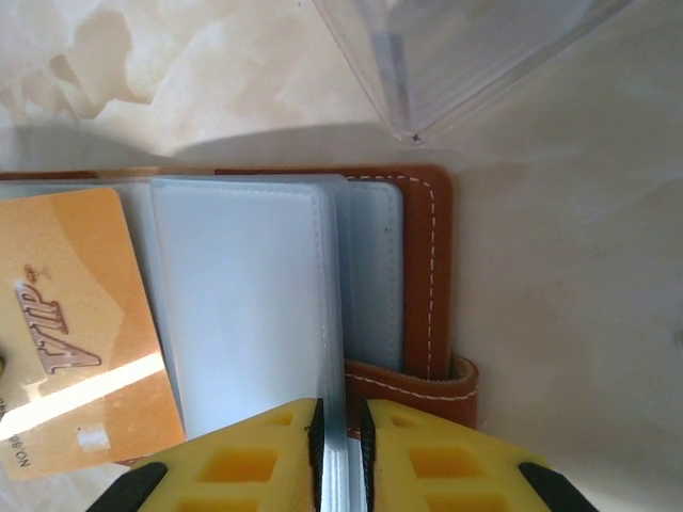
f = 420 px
- camera depth of the orange-yellow card at <75, 330>: 11.8 cm
- depth offset the spot at <130, 146> relative to the spot at <305, 164>: 2.6 cm
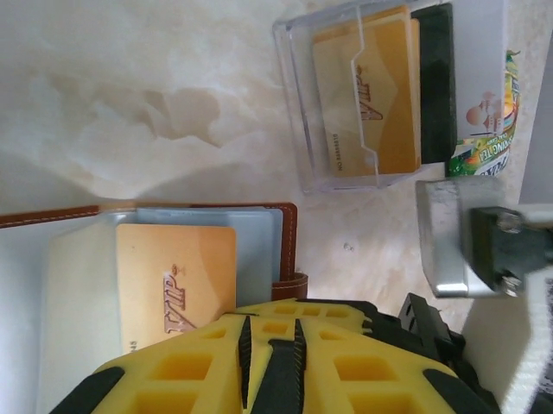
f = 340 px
- camera depth of the orange-yellow credit card at <177, 276>: 15.1 cm
- depth offset the spare cards at <367, 96> relative to the spot at <48, 107>: 7.2 cm
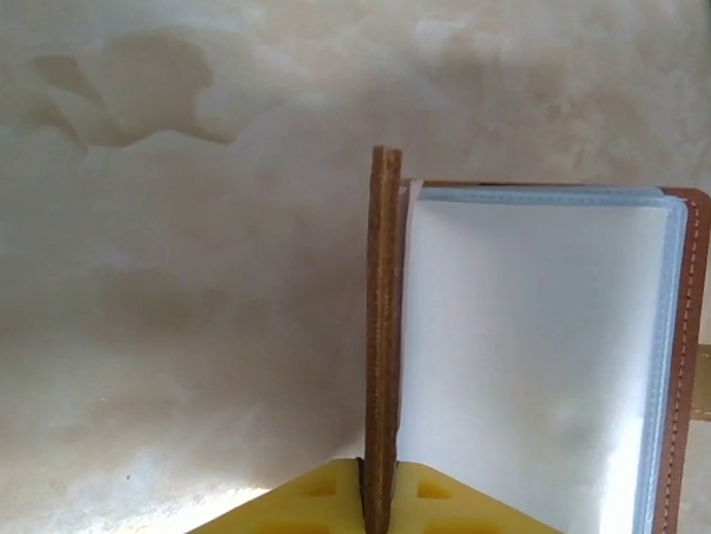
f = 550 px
- camera depth of the whitish sleeves at <536, 372>: 13.0 cm
- depth offset the spot at <595, 165> relative to the spot at <2, 258>: 10.8 cm
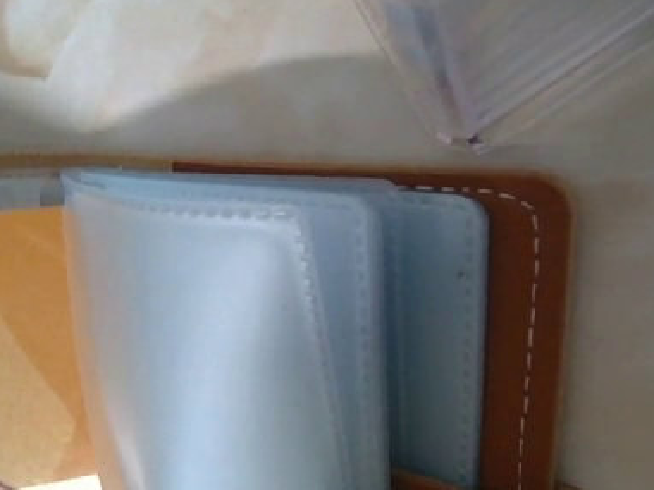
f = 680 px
- camera depth of the spot at <439, 478>: 8.9 cm
